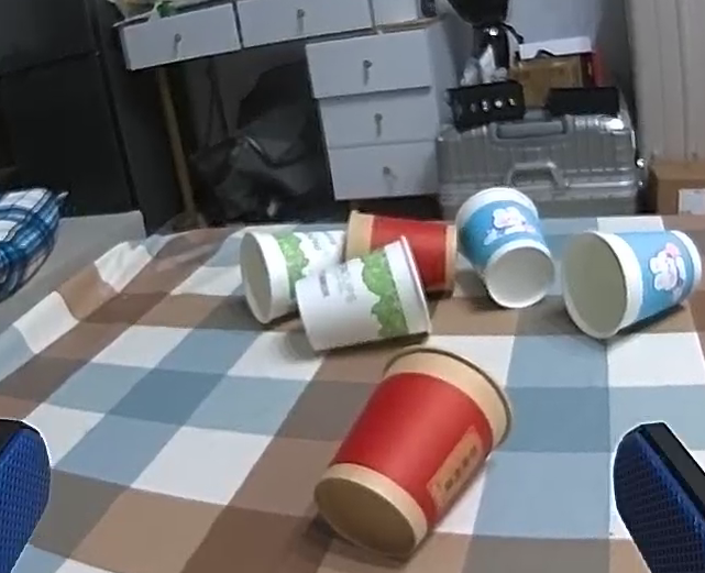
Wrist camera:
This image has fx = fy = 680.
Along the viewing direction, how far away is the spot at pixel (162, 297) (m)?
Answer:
0.603 m
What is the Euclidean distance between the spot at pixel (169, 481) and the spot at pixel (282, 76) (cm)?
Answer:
197.3 cm
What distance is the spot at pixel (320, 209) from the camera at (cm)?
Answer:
203.3 cm
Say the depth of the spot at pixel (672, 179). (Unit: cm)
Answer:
143.7 cm
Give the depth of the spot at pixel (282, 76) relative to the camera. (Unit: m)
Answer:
2.158 m
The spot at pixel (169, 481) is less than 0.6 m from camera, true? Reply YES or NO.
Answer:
YES
